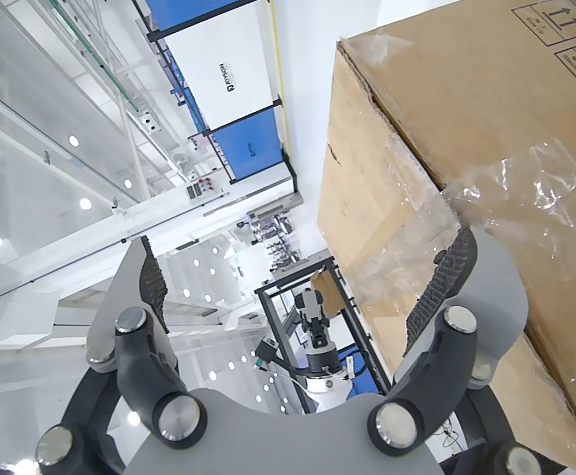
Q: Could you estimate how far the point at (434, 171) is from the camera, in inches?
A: ~5.3 inches
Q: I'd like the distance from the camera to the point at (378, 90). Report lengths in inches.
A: ~5.9 inches
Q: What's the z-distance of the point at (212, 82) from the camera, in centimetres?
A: ~314.0 centimetres
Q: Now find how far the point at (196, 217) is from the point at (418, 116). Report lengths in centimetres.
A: ~428.7 centimetres
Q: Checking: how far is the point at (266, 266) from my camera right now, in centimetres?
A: ~578.2 centimetres
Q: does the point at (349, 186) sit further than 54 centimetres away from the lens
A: no
